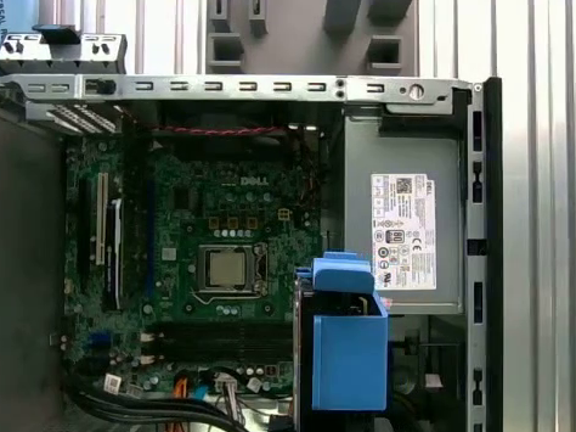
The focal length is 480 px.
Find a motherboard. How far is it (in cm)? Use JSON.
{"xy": [187, 243], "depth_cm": 45.7}
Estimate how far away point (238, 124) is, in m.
0.321
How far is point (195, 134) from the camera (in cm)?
31.9
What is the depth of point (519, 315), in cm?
48.2
